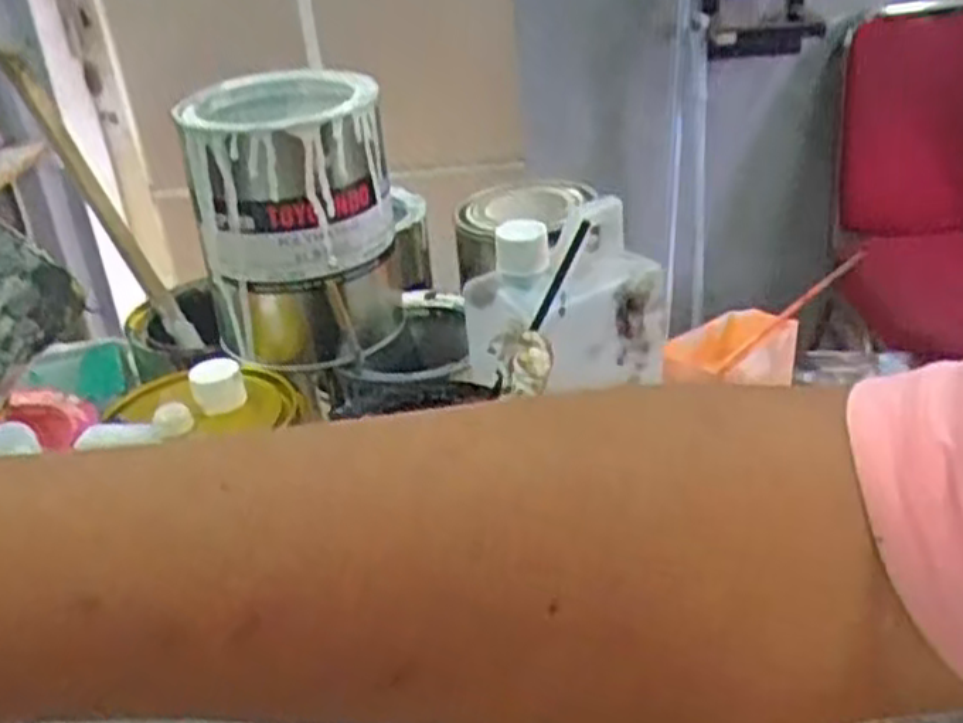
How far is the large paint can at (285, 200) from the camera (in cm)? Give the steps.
Opposite edges: (272, 71), (306, 364)
True size ≈ 16.6 cm
Size in the image = sqrt((306 - 272)^2 + (364 - 71)^2) = 295 px
Focal length ≈ 1010 px
Depth = focal length * true size / size in the image = 1010 * 16.6 / 295 = 56.8 cm
